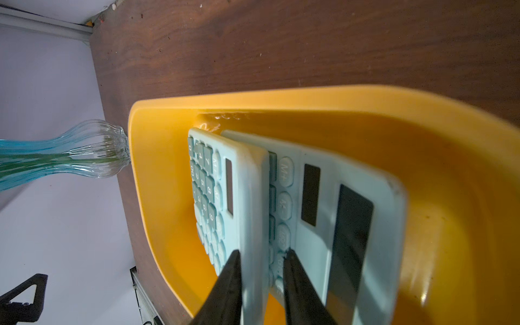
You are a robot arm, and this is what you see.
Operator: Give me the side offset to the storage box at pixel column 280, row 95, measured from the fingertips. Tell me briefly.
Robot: Approximately 0.005 meters to the right.
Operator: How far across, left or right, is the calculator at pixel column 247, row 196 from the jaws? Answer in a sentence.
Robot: My estimate is 0.006 meters to the left.
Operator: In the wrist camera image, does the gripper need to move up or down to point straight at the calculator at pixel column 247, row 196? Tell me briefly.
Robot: Up, toward the calculator at pixel column 247, row 196.
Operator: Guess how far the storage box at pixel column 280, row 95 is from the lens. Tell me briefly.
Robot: Approximately 0.053 meters.
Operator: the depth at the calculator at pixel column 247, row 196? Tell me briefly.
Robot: Around 0.076 meters.
